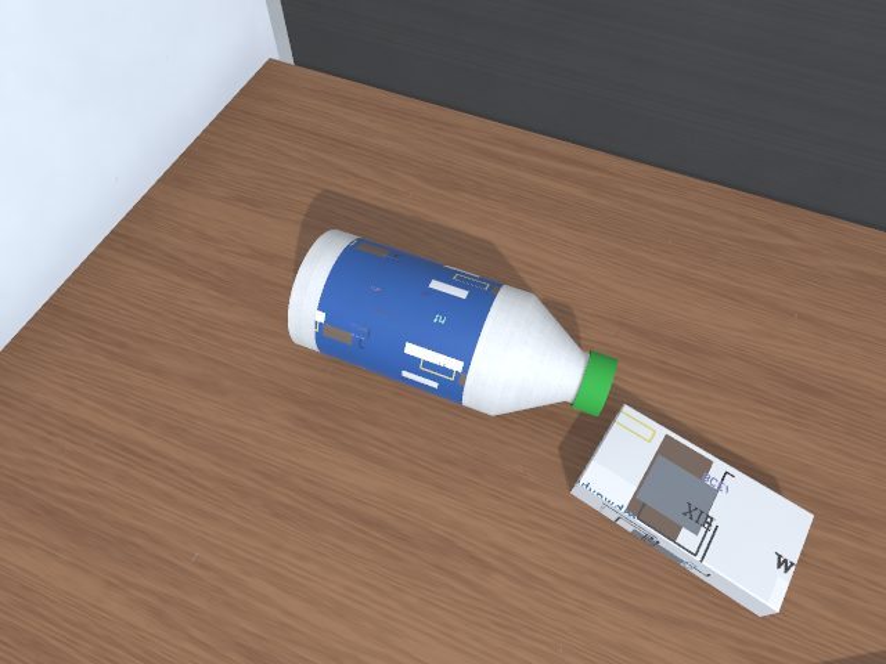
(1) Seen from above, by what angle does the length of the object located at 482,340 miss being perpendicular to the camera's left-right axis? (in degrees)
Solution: 70
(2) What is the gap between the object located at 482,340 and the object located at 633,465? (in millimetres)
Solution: 9
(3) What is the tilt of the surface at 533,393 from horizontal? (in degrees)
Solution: 73
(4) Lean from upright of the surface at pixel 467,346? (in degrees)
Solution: 54
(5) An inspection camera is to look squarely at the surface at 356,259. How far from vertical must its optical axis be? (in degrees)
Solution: 7
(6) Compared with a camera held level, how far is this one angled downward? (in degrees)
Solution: 59
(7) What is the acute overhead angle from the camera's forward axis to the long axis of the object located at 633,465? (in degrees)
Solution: 57
